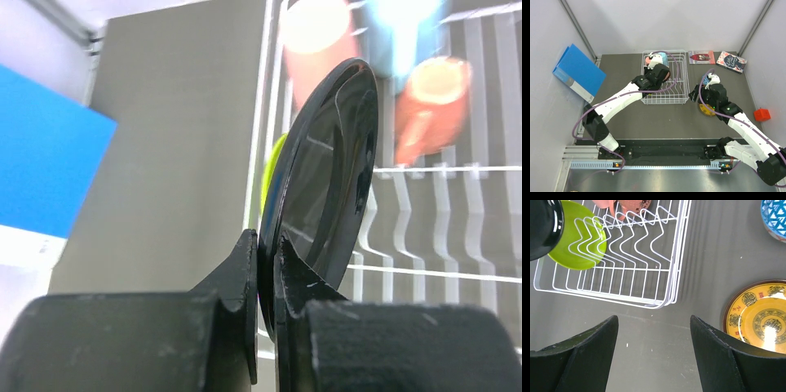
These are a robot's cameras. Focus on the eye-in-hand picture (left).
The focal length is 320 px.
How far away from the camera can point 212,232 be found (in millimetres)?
424

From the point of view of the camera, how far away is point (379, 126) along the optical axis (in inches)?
15.26

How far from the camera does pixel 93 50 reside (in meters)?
0.605

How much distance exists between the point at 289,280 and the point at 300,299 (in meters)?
0.014

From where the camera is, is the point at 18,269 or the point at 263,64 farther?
the point at 18,269

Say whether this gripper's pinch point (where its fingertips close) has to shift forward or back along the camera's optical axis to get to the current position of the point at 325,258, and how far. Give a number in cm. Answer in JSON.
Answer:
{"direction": "forward", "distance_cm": 6.0}

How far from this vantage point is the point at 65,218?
489mm

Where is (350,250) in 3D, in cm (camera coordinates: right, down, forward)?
(6.1, 3.8, 22.8)

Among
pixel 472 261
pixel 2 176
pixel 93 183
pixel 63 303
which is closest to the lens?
pixel 63 303

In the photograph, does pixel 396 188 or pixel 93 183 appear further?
pixel 93 183

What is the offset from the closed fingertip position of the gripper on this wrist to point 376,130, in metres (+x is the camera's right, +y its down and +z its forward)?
(0.072, -0.062, 0.058)

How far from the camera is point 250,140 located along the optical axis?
439mm

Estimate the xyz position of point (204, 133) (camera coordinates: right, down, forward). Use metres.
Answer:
(-0.089, -0.092, 0.464)

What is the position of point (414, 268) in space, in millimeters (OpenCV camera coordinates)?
(162, 77, 343)

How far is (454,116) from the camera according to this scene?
0.284 meters

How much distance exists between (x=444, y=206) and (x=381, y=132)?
4.34 inches

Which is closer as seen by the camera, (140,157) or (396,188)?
(396,188)

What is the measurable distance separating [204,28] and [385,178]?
0.376m

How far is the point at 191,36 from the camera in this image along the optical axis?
0.515 m

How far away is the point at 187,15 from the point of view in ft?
1.739

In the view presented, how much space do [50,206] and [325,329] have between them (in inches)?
21.49

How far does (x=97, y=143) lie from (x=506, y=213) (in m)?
0.558

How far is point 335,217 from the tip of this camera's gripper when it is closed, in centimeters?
7.6

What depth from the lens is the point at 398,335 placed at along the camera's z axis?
31mm

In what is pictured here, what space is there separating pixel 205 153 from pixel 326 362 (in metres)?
0.442

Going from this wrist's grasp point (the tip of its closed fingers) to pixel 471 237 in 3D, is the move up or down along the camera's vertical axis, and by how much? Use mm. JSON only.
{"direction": "down", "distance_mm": 25}

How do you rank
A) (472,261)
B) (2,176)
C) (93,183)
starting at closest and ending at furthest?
(472,261), (2,176), (93,183)
